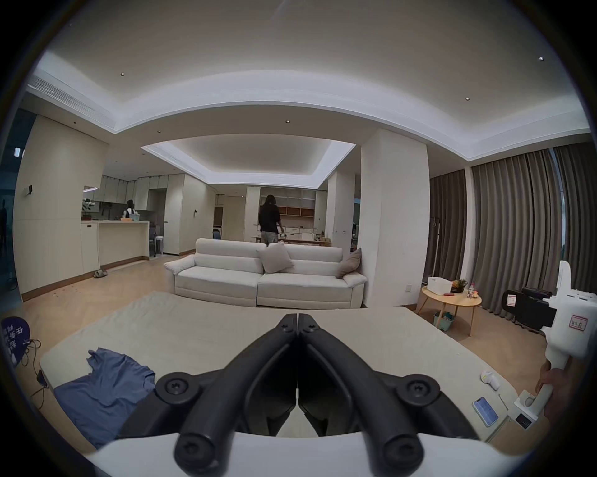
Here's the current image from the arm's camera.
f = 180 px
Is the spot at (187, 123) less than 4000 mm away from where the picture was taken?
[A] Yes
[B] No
A
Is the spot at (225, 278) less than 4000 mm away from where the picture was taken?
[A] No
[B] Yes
B
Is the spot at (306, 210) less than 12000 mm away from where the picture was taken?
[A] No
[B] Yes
B
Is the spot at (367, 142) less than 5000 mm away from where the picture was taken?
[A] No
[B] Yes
B
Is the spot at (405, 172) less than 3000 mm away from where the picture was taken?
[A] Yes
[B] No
A
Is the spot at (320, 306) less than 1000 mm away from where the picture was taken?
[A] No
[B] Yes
A
